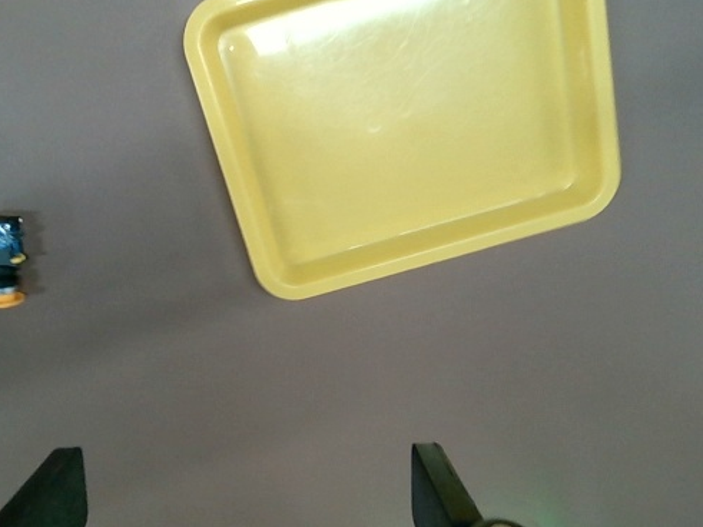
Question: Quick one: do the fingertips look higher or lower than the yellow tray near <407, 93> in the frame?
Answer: Lower.

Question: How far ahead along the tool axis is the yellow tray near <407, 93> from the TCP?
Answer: 33.8 cm.

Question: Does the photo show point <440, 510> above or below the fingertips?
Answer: Below.

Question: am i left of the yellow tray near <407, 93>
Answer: yes

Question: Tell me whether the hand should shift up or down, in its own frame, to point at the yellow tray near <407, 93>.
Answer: Up.

